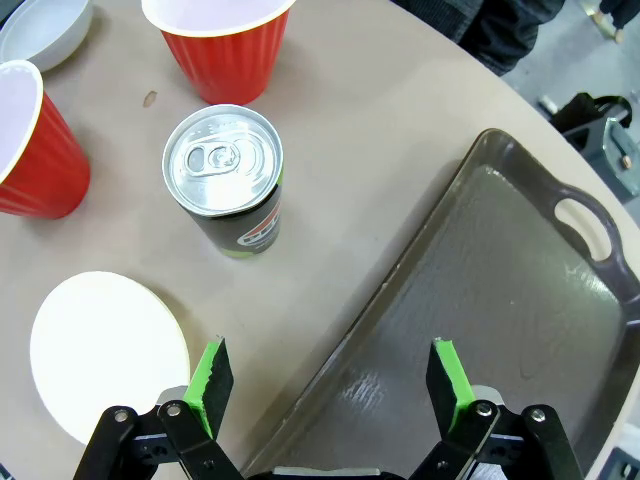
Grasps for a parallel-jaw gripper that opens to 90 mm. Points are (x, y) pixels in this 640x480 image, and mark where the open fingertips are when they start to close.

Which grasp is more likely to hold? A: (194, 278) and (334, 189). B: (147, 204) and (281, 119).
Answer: B

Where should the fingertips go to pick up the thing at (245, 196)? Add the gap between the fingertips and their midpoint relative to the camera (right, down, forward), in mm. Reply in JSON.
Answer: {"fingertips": [[160, 208], [299, 156]], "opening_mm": 73, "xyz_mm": [-46, -32, 171]}

